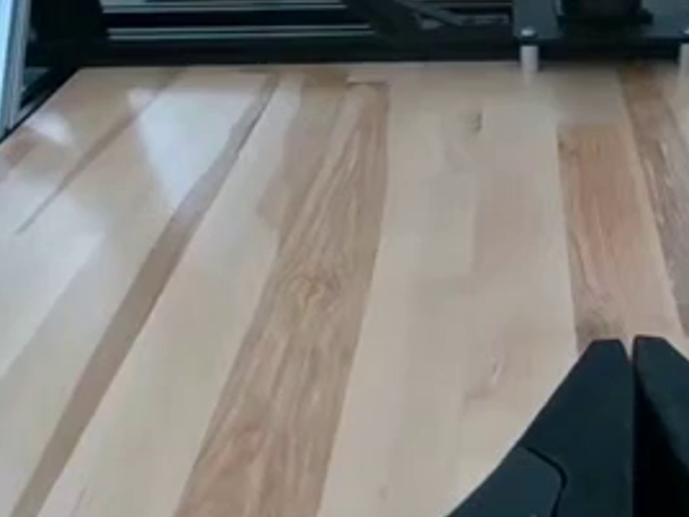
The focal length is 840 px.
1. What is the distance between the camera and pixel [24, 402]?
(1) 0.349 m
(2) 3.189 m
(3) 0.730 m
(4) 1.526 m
1
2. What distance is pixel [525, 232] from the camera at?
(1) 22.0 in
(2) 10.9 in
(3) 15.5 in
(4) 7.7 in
3
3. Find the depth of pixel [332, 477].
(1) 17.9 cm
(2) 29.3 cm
2
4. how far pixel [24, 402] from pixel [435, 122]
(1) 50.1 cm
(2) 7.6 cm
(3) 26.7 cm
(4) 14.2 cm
3
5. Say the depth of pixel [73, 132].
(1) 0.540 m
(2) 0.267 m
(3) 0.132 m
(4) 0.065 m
1
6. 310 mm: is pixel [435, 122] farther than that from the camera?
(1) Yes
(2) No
1
